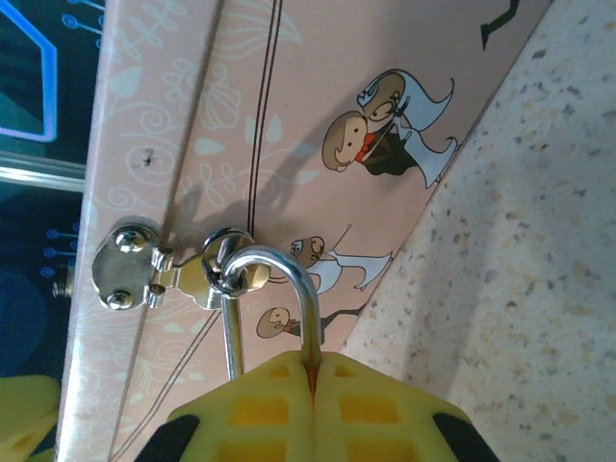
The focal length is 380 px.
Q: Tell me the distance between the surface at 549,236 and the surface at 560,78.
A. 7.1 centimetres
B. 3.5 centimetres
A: B
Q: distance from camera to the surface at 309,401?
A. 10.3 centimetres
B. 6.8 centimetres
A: B
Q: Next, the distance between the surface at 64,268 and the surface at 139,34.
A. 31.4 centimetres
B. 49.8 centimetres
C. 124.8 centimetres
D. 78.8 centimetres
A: B
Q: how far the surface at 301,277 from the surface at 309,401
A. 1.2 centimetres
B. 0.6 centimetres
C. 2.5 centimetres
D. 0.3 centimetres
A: C
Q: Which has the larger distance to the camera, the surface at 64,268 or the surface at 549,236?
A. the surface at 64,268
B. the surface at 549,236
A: A
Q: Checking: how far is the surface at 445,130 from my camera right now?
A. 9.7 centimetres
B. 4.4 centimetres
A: A
